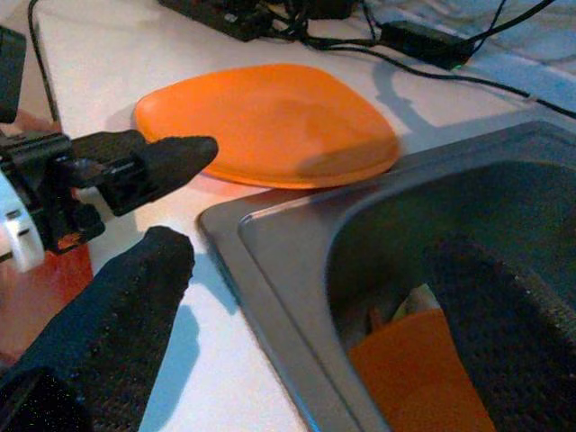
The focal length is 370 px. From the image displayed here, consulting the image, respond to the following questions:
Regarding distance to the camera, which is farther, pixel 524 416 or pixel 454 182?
pixel 454 182

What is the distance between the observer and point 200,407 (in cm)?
15.9

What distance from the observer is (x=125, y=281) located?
0.236 ft

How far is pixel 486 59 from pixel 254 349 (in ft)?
1.659

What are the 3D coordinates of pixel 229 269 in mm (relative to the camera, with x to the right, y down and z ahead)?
(-30, 33, 213)

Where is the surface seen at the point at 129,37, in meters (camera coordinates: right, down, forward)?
(-0.212, -0.248, 0.505)

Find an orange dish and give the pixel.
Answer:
[413, 368]

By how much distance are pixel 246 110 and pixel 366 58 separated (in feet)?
0.812

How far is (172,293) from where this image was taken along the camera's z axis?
88mm

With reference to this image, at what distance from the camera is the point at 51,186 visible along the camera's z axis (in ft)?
0.460

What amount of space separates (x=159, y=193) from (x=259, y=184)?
0.102 meters

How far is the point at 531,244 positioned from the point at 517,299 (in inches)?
14.57

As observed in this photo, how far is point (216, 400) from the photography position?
0.162m

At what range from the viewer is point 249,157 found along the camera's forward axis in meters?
0.297

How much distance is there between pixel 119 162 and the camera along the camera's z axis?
155mm

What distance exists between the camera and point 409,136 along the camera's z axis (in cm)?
35.5

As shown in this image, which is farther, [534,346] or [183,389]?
[183,389]

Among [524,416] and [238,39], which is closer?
[524,416]
